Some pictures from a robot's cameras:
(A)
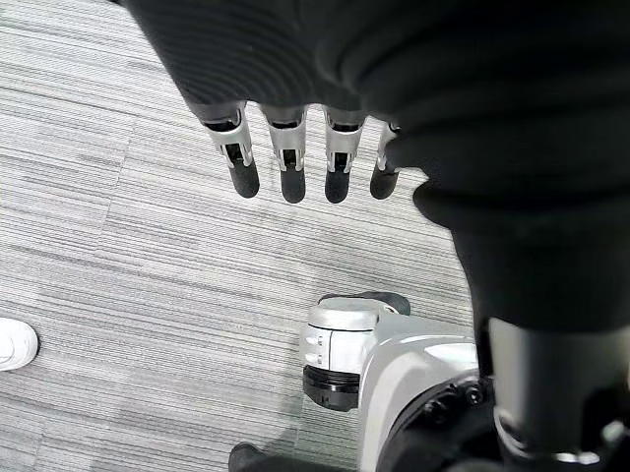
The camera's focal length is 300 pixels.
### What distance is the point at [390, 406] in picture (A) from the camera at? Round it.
Depth: 7 in.

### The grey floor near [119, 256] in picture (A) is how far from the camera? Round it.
It's about 24 in away.

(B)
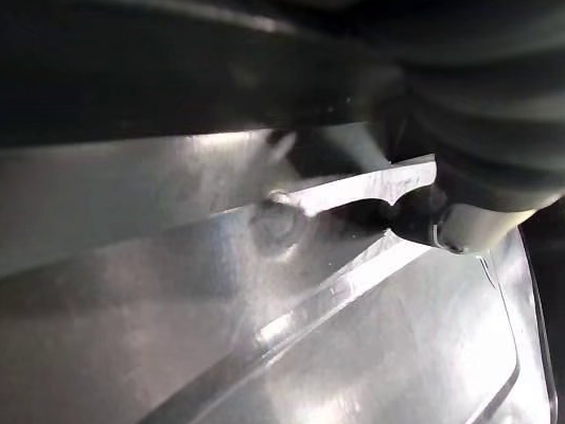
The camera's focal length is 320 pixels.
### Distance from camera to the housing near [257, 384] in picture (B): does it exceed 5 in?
Nope.

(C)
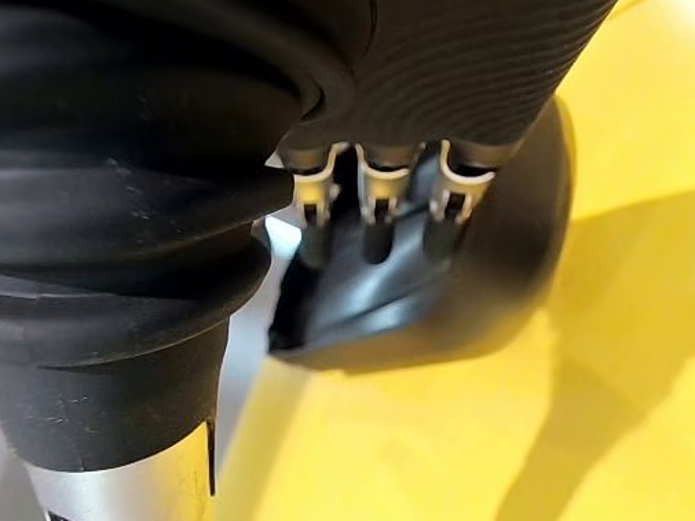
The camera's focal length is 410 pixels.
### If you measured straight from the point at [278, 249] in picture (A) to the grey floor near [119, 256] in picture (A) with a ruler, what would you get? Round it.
Close to 12 in.

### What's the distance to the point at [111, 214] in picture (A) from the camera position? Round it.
Close to 24 in.

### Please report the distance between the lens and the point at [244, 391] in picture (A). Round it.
That's 23 in.

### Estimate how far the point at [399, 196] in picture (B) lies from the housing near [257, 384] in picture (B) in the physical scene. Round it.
I'd say 3 in.

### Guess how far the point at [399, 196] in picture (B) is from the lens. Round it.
It's 4 in away.

